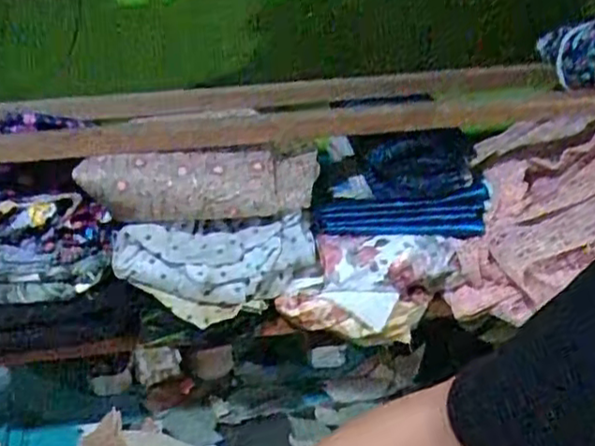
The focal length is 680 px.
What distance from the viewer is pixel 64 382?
1.008m

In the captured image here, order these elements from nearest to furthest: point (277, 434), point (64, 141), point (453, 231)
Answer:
1. point (64, 141)
2. point (453, 231)
3. point (277, 434)

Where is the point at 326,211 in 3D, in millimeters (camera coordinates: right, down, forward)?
(31, -12, 724)

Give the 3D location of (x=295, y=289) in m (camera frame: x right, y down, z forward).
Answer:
(-0.002, 0.072, 0.743)

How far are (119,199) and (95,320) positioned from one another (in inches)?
5.91

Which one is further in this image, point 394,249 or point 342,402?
point 342,402

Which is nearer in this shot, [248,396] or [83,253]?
[83,253]

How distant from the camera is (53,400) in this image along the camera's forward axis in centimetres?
102.0

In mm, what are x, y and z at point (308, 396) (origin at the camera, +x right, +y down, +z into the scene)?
(17, 265, 1038)

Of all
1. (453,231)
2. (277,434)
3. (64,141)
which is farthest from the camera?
(277,434)

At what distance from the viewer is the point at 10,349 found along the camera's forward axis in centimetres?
74.3

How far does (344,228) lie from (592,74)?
311 mm

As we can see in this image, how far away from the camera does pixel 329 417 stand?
3.187 ft

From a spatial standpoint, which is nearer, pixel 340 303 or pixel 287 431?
pixel 340 303

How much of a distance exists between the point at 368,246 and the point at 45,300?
35.2cm

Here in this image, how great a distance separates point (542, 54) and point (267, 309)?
0.456 meters

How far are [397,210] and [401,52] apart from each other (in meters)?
0.212

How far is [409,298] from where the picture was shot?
0.763 meters

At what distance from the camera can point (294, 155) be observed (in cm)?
72.5

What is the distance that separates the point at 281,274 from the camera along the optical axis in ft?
2.363

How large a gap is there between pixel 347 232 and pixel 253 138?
15.3 centimetres

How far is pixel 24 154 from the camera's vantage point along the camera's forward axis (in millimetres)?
679

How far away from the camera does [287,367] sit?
106.3cm
